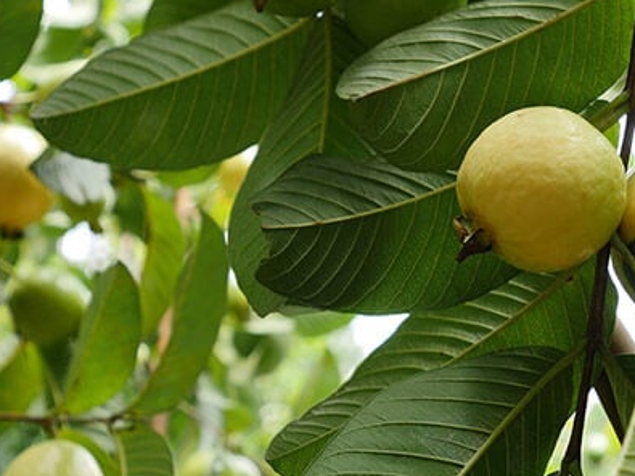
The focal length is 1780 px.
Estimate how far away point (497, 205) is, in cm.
57.4
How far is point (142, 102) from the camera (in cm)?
75.8
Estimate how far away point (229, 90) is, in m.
0.771
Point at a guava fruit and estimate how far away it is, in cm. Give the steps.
Location: (539, 190)
Opposite edges: (458, 219), (621, 164)
Size in pixels = sqrt((621 - 458)**2 + (219 - 164)**2) = 172 px
Physical size ~ 5.5 cm
Distance = focal length * physical size / size in pixels = 1780 * 5.5 / 172 = 56.9 cm
